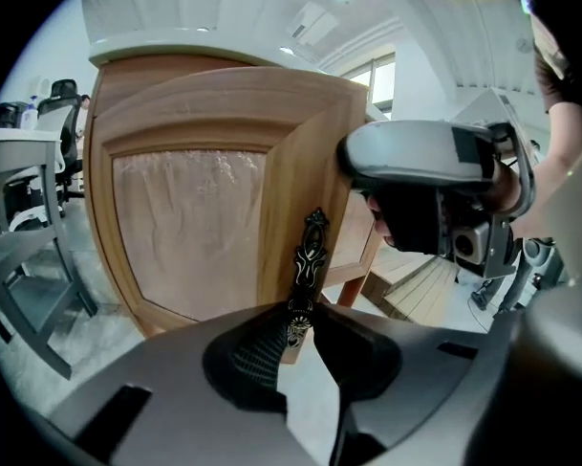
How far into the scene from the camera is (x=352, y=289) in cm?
45.0

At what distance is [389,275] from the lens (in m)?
0.780

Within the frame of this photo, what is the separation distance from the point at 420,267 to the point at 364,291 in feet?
2.229

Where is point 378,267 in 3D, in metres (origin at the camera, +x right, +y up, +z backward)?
(0.585, -0.234, -0.863)

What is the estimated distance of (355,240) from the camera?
32.8 cm

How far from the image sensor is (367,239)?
34.6 cm

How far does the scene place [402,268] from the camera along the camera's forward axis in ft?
2.907

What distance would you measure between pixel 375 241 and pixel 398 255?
103.9 cm

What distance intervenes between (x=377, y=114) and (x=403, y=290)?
1061 millimetres

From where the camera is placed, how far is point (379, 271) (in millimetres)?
812

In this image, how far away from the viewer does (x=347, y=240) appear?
0.317 meters

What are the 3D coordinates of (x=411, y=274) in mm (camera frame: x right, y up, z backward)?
(893, -314, -867)

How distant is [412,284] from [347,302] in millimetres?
828

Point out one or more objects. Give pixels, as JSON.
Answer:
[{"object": "ornate door handle", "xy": [310, 258]}, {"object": "cabinet door", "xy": [200, 223]}]

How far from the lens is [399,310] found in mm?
639
